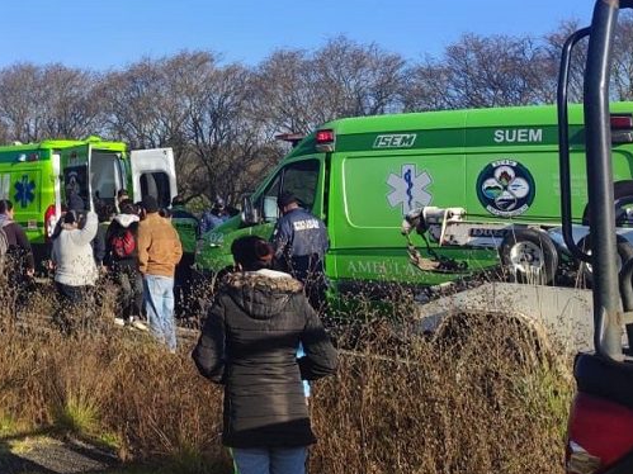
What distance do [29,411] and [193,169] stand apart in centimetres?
3129

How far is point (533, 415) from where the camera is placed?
4.53m

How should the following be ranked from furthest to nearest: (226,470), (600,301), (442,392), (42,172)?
1. (42,172)
2. (226,470)
3. (442,392)
4. (600,301)

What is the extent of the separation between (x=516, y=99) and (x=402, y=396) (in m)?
28.5

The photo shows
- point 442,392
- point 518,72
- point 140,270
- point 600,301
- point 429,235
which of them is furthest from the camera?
point 518,72

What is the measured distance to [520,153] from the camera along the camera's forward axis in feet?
27.8

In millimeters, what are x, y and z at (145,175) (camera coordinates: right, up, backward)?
(-3197, 1150, -17608)

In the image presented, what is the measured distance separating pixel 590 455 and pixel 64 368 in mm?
4919

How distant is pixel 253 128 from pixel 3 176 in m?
18.8

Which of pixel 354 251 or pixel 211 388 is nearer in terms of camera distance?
pixel 211 388

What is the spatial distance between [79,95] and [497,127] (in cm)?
3668

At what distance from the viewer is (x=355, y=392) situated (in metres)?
4.98

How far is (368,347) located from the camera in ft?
16.3

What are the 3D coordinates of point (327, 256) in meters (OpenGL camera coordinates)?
(0.12, -0.21, -9.85)

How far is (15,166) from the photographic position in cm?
1748

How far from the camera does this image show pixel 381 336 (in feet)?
16.3

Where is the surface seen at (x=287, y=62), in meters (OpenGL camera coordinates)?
(-1.11, 6.61, -35.58)

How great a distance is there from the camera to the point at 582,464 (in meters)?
2.37

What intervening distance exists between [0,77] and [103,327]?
4176 centimetres

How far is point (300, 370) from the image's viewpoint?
4.35m

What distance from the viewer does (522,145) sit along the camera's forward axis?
8.47 meters

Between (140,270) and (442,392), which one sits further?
(140,270)

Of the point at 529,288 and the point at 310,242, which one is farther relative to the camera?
the point at 310,242
